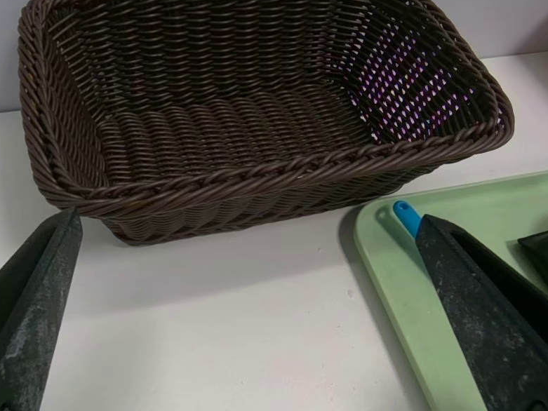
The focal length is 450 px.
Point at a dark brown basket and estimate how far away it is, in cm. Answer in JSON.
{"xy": [240, 106], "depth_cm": 40.5}
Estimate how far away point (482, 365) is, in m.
0.094
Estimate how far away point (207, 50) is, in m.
0.375
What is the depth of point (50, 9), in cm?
31.8
